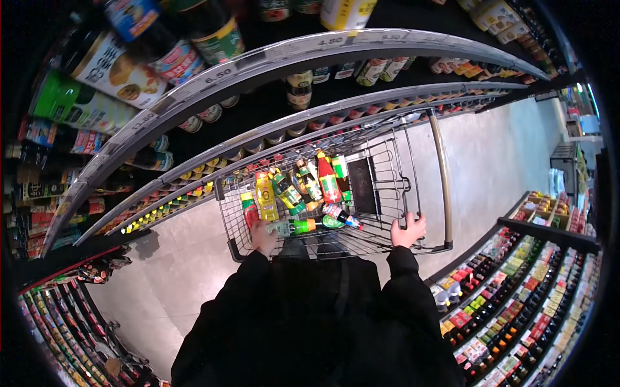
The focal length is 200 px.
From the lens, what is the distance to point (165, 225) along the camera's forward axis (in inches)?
52.36

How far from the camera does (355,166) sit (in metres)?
0.795

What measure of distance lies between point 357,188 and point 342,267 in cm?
38.2

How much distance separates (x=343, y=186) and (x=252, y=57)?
740 mm

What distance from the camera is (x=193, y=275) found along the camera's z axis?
4.384 ft

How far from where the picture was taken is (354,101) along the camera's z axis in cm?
51.5

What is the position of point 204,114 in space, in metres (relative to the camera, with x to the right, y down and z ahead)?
(-0.264, -0.215, 0.425)

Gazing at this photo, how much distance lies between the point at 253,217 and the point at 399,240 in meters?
0.609

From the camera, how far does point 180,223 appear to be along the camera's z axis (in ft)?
4.371

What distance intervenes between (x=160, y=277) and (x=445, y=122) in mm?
2913

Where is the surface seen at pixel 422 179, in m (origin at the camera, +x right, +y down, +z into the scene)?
(0.973, -0.169, 1.473)

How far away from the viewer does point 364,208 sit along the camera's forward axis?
83.7 cm

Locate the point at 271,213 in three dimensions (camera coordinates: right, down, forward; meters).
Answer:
(-0.160, 0.066, 0.891)

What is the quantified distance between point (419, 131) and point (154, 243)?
241.2 cm

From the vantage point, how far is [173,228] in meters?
1.339

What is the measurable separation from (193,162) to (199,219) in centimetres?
99.3

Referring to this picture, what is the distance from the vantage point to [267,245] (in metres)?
0.545

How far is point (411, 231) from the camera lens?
0.531m
